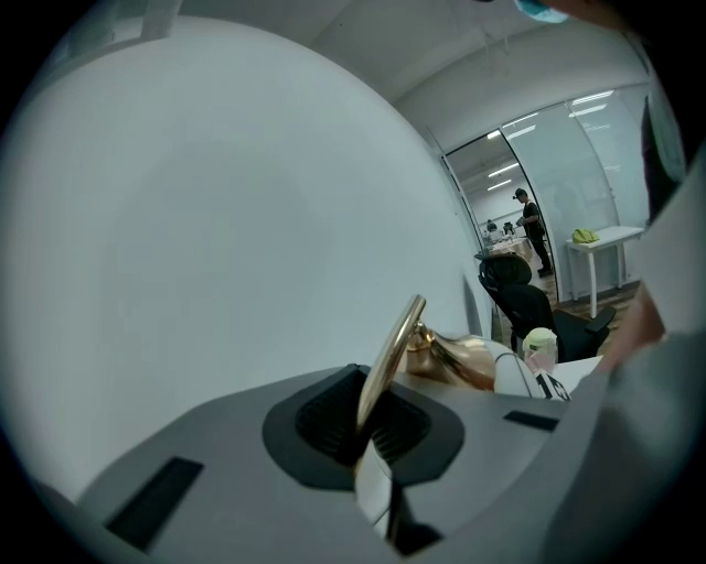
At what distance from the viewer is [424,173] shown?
845 mm

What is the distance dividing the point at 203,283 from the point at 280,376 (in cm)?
11.9

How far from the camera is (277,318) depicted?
16.6 centimetres

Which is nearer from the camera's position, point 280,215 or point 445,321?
point 280,215

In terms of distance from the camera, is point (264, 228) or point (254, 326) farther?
point (264, 228)

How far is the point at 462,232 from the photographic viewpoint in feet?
4.009

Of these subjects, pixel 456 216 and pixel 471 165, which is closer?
pixel 456 216

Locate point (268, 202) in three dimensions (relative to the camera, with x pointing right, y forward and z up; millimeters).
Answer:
(-109, 187, 103)

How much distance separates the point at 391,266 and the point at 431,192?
2.497 ft

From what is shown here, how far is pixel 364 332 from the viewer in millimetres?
249

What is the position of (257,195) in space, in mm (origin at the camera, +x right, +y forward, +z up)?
(-121, 178, 109)

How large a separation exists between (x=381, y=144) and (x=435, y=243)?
0.430 m

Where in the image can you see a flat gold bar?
[387,359]

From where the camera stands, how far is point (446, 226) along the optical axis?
0.832 meters

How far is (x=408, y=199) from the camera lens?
521mm

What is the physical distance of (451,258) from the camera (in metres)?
0.735

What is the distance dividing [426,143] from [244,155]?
2.226 metres

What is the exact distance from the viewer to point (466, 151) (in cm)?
387.9
